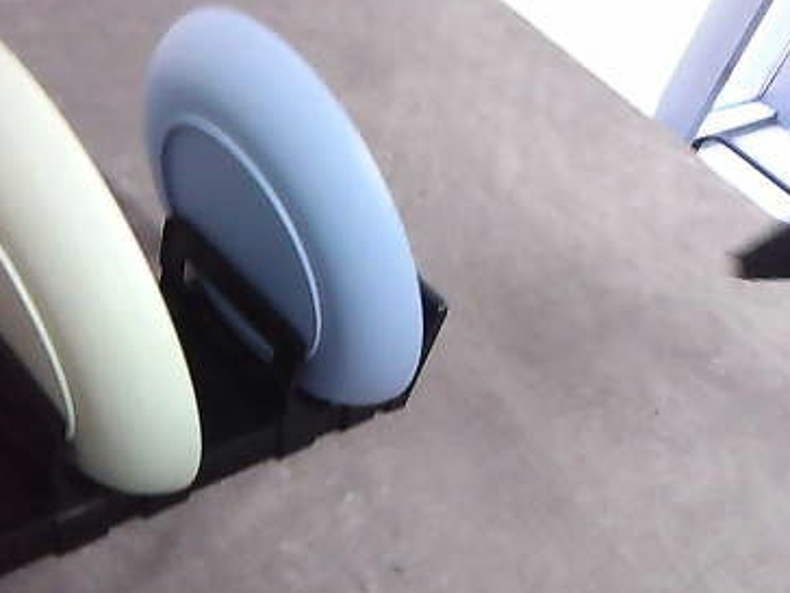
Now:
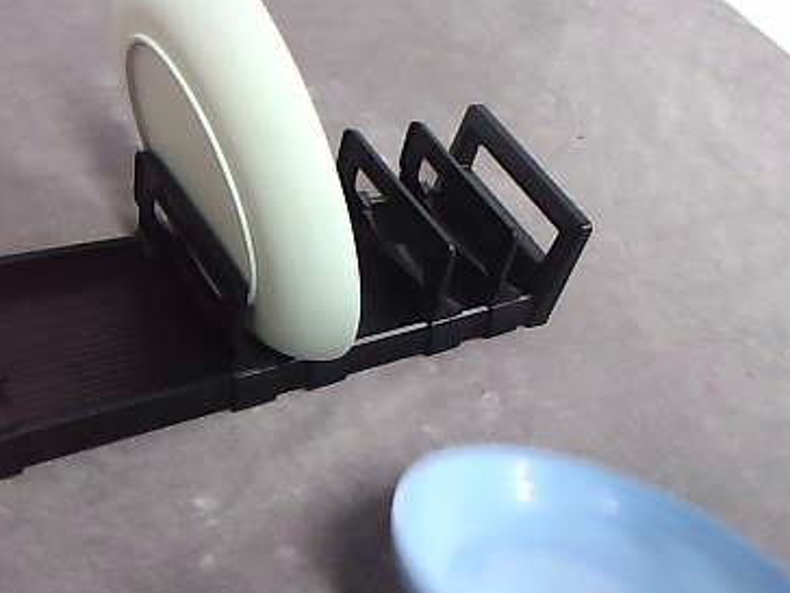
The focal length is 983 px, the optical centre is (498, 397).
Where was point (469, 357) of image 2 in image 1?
[326, 454]
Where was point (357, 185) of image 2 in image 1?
[185, 277]
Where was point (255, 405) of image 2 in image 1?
[83, 544]
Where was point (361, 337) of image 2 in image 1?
[204, 460]
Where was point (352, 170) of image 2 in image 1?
[179, 262]
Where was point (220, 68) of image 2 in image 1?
[11, 195]
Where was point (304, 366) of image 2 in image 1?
[141, 498]
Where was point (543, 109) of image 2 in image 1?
[381, 167]
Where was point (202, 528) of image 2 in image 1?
out of view
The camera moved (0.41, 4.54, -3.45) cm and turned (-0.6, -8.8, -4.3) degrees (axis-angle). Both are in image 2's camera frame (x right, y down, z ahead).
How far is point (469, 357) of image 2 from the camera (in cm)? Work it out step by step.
Same point in image 1: (326, 454)
Lens distortion: small
With the camera's turn undone = (326, 454) rotated by (0.6, 8.8, 4.3) degrees = (475, 436)
Disparity in y = 436 - 357 = 79 px
Pixels from centre = 436 - 397 = 39 px
Depth = (focal length · move down - pixels from centre · move ahead) / disparity = (983 · 4.54 - 39 · (-3.45)) / 79 = (4462.82 - (-134.55)) / 79 = 4597.37 / 79 = 58.2 cm
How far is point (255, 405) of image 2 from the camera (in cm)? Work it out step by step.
Same point in image 1: (83, 544)
Lens distortion: small
With the camera's turn undone = (83, 544) rotated by (0.6, 8.8, 4.3) degrees = (243, 502)
Disparity in y = 502 - 405 = 97 px
Pixels from centre = 502 - 397 = 105 px
Depth = (focal length · move down - pixels from centre · move ahead) / disparity = (983 · 4.54 - 105 · (-3.45)) / 97 = (4462.82 - (-362.25)) / 97 = 4825.07 / 97 = 49.7 cm
